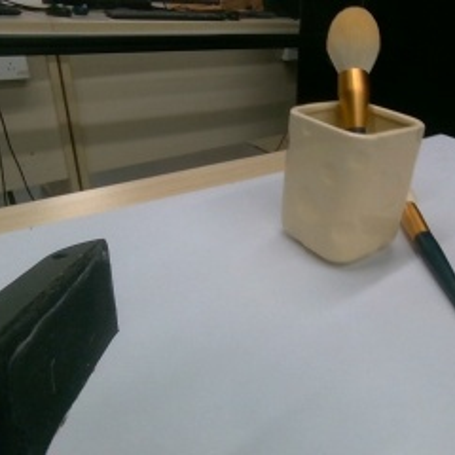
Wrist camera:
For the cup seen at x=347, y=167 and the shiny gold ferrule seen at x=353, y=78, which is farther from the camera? the shiny gold ferrule
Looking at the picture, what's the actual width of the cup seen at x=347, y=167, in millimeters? approx. 95 mm
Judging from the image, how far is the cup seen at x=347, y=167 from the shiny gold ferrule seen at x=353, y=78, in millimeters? approx. 91 mm
